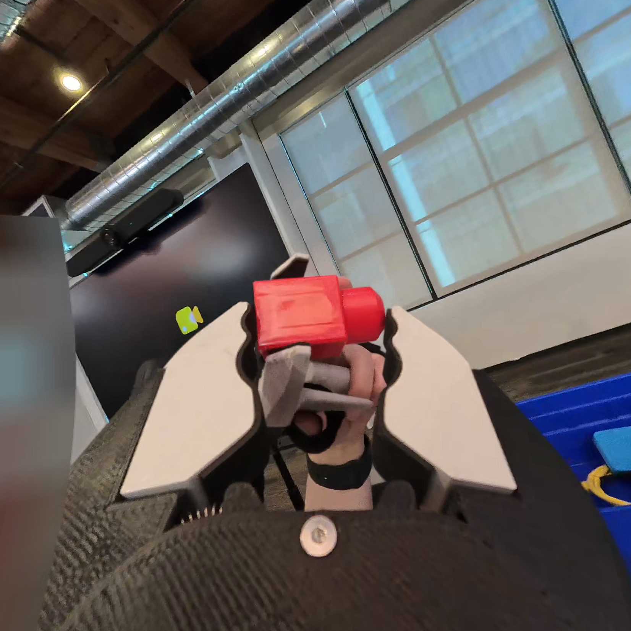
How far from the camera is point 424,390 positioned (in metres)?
0.082

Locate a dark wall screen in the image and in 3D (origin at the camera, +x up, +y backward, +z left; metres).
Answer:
(179, 272), at (0.232, -1.700, 0.732)

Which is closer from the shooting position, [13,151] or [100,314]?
[100,314]

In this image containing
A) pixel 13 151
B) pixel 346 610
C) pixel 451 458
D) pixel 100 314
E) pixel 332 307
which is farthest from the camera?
pixel 13 151

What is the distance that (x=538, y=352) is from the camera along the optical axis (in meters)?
2.549

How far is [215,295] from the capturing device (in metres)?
1.644

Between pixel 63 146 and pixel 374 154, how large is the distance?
8.538ft

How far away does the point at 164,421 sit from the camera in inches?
2.95

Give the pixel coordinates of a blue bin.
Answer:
(592,411)

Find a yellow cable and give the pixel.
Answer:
[596, 484]

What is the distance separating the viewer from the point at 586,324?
2.347m

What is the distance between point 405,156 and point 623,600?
311.6 cm

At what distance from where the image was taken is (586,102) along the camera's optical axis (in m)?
2.260

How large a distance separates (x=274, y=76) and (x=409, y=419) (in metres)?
2.745

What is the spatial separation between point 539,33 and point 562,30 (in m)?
0.144

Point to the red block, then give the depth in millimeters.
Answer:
[302, 319], 131 millimeters

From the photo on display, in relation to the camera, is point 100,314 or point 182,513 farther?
point 100,314

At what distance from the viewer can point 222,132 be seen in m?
2.479

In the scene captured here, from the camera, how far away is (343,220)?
294.6 centimetres

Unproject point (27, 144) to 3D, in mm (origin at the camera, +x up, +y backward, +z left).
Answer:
(1291, -2426, 2167)

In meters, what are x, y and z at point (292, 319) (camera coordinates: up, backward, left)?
(-0.002, -0.130, 0.009)
